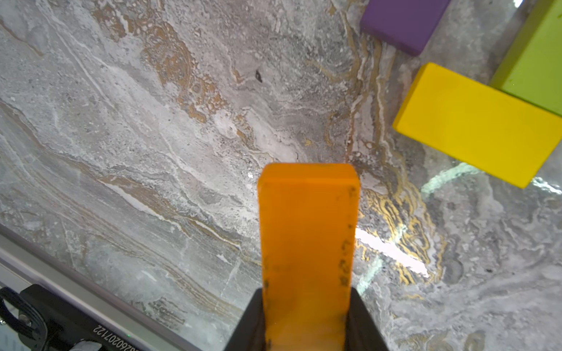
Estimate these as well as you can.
From this vantage point, how far off is the orange block @ x=306, y=229 in millimeters?
71 mm.
Need depth of point x=340, y=1 from the camera. Measure in millimeters.
112 mm.
Point x=556, y=235 closer than 47 mm to the lens? Write 1 for yes and 0 for no.
0
Hey, which is nearer the camera, point x=456, y=38 or point x=69, y=236?
Point x=456, y=38.
From where this photo was taken, how far away is point x=235, y=70 in millimeters?
137 mm.
Please estimate how far point x=244, y=96 lies from the orange block @ x=306, y=229. Measure in millimeters.
94 mm.
Is point x=201, y=256 in front of point x=244, y=96, as seen from the camera? Write 1 for yes and 0 for no.
0
